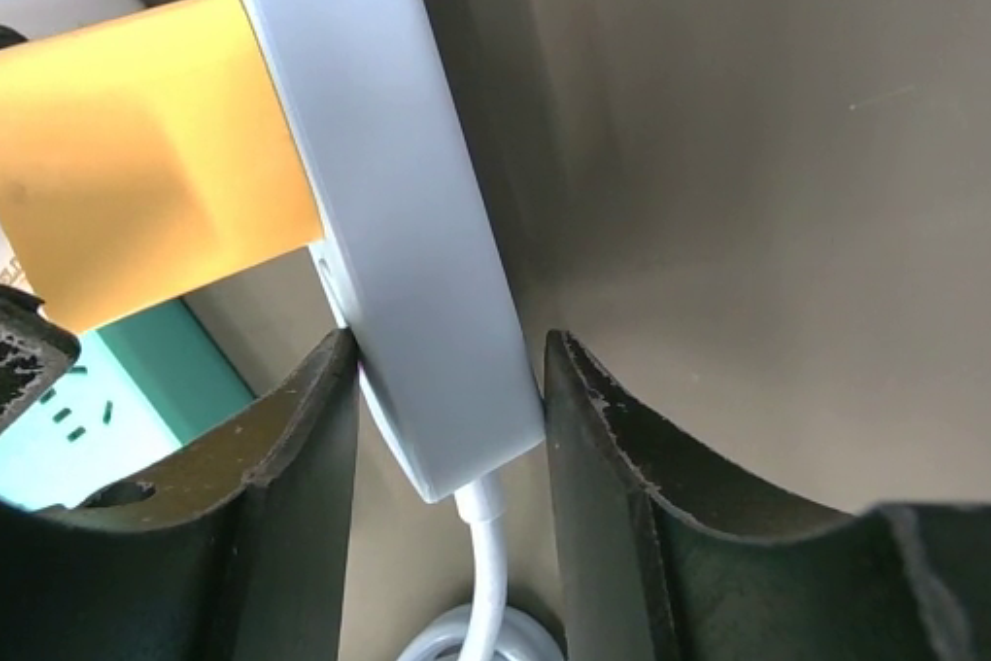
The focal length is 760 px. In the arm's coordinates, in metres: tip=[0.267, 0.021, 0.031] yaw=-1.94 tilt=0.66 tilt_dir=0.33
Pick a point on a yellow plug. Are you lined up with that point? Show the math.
Yellow plug: pixel (129, 144)
Where the gripper would land if it went straight down: (456, 347)
Error right in the image: about -0.034 m
Error up in the image: about 0.046 m
Image right, in the arm's axes = (cos(yaw), sin(yaw)) = (cos(-1.94), sin(-1.94)) = (-0.361, -0.933)
Image up, in the arm's axes = (-sin(yaw), cos(yaw)) = (0.933, -0.361)
Move = error right * image right + error up * image up = -0.034 * (-0.361, -0.933) + 0.046 * (0.933, -0.361) = (0.055, 0.015) m
New position = tip + move = (0.267, 0.021) + (0.055, 0.015) = (0.322, 0.036) m
Distance to move = sqrt(0.055^2 + 0.015^2) = 0.057 m
Lined up (within 0.02 m)? 0.057 >= 0.02, so no
